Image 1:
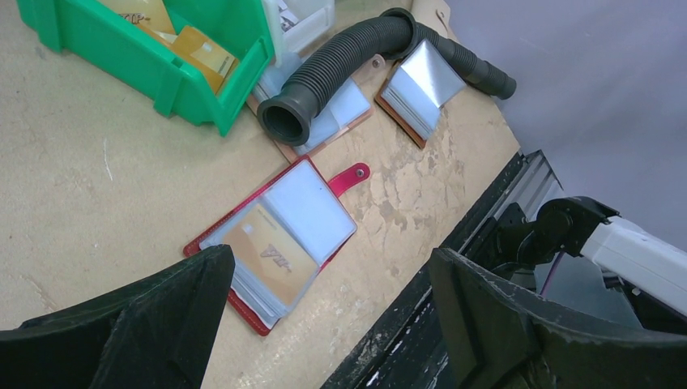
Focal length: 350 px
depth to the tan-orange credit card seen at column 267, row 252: 317mm
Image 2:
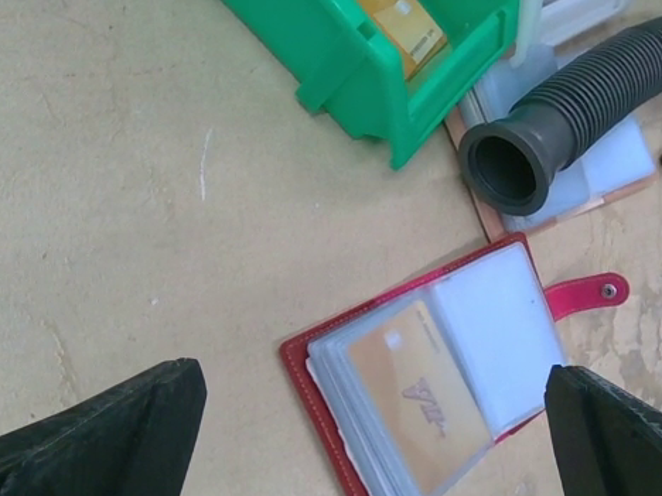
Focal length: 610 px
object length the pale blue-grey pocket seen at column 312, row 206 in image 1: 92mm
